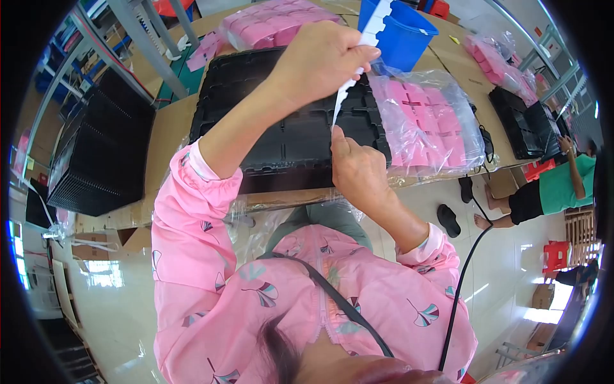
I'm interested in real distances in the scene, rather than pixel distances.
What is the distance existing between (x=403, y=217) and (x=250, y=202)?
0.32m

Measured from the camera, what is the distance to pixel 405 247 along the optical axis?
0.28m

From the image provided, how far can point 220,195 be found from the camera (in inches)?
8.00

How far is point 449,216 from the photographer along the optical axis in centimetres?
110.8

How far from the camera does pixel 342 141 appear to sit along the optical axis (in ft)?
0.78

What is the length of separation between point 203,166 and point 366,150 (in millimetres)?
185

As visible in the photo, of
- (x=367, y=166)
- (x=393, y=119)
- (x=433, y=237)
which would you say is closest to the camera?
(x=367, y=166)

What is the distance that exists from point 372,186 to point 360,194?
18mm

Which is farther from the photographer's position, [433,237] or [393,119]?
[393,119]

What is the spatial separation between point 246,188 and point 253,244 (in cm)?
78.5

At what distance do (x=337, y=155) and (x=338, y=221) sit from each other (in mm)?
373

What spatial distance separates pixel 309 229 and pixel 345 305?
279mm

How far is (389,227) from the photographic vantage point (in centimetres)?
24.9

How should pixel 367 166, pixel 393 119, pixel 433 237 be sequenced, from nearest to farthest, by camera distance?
pixel 367 166 → pixel 433 237 → pixel 393 119

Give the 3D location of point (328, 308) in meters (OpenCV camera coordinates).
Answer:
(0.023, 0.139, 0.208)

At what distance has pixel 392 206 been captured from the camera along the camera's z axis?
238 mm

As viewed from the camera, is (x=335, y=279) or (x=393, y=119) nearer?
(x=335, y=279)

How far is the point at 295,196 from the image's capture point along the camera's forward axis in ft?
1.42

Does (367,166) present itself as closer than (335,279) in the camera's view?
Yes

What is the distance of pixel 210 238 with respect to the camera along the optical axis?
0.22 m

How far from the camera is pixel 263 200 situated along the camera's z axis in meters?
0.43

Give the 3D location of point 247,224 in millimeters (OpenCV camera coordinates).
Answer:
(-377, 184, 1129)

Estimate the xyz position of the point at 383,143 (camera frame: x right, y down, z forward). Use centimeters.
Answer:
(12.9, -8.8, 32.1)
